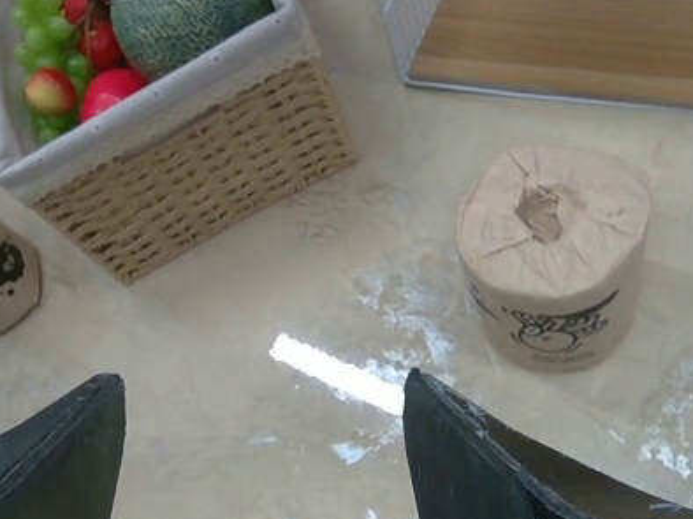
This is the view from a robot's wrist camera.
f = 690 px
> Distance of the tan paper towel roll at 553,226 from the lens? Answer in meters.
Depth: 0.395 m.
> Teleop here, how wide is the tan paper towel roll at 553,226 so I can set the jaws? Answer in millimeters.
About 102 mm.
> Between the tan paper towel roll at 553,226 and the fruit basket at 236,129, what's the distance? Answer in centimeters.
I'd say 24.7 cm.
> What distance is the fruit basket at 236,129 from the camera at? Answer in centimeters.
It's about 52.9 cm away.
